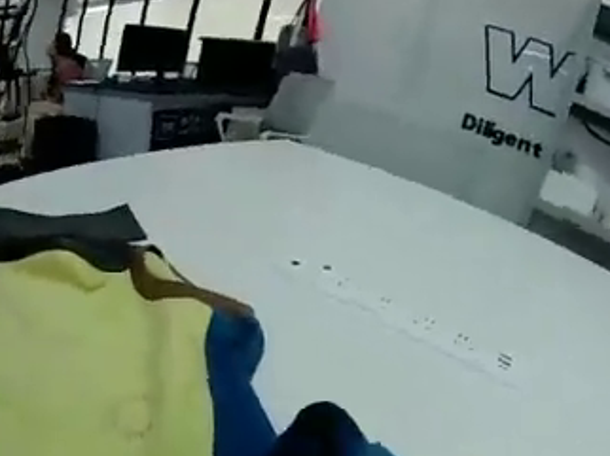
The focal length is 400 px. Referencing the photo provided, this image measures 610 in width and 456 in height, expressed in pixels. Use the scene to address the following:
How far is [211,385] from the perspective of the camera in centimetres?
22.6

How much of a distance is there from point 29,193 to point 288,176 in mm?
455

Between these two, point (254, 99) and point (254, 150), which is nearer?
point (254, 150)

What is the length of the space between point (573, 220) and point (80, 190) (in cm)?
185.9

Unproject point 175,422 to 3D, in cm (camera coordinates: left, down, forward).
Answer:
(7.5, 10.5, 19.5)

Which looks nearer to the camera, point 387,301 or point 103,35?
point 387,301

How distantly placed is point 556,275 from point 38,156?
111.94 inches

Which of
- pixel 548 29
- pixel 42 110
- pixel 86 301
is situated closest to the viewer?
pixel 86 301

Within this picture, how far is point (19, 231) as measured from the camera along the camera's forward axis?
329 millimetres

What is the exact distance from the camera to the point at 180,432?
0.623 feet

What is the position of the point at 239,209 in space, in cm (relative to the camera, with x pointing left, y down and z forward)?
(8.9, -2.7, 54.0)

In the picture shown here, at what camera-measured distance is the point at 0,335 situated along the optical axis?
8.99 inches

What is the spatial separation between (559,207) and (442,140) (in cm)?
100.1

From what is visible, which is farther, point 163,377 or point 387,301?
point 387,301

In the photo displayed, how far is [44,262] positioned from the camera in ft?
1.009

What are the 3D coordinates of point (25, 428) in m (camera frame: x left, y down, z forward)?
(0.166, 0.103, 0.167)

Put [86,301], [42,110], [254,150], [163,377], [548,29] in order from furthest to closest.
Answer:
[42,110] > [548,29] > [254,150] > [86,301] > [163,377]

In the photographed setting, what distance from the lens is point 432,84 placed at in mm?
2384

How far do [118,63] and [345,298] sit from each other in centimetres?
272.5

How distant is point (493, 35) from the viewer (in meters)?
2.129

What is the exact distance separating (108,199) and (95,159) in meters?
2.079

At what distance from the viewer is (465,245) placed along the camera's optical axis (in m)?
0.597

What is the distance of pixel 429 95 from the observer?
2408 millimetres
